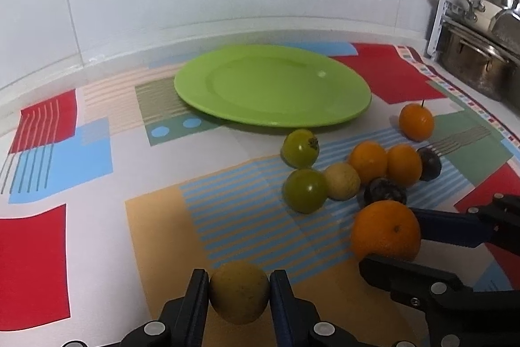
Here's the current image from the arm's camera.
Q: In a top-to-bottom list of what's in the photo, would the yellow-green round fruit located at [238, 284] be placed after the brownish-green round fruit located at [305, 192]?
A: Yes
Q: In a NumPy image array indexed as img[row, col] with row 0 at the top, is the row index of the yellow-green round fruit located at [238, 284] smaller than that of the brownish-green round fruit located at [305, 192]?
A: No
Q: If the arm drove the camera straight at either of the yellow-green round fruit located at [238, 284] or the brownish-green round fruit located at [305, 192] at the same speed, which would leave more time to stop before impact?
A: The brownish-green round fruit
